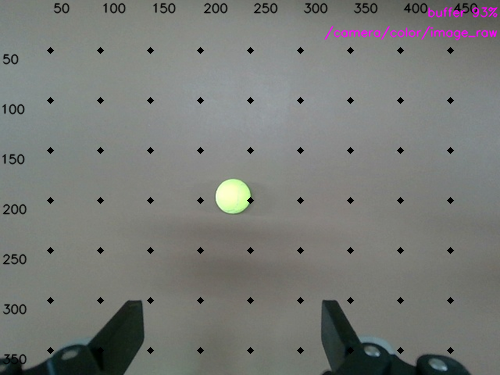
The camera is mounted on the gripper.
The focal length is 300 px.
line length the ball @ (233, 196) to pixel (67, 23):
46.3 cm
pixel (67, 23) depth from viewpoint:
57.8 cm
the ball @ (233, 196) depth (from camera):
55.9 cm
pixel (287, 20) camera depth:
57.4 cm
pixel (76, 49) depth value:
58.3 cm
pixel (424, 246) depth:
62.1 cm
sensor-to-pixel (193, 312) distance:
64.1 cm
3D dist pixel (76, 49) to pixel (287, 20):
41.0 cm
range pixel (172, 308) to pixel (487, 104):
75.7 cm
